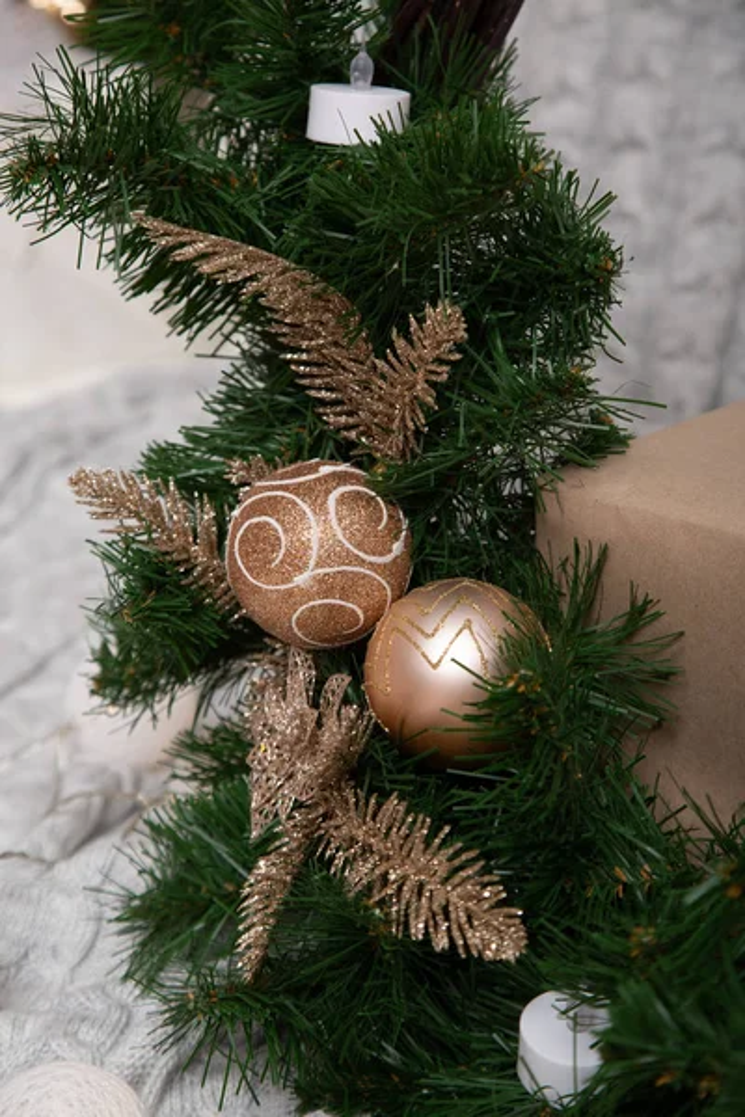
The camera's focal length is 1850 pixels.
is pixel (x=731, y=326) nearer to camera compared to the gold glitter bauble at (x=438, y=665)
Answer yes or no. no
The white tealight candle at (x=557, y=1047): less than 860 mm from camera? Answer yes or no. yes
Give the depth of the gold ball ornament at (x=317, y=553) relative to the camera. 612 mm
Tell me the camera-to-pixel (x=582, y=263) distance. 616 mm
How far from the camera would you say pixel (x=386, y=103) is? 635 mm
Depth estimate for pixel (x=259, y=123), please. 686 mm
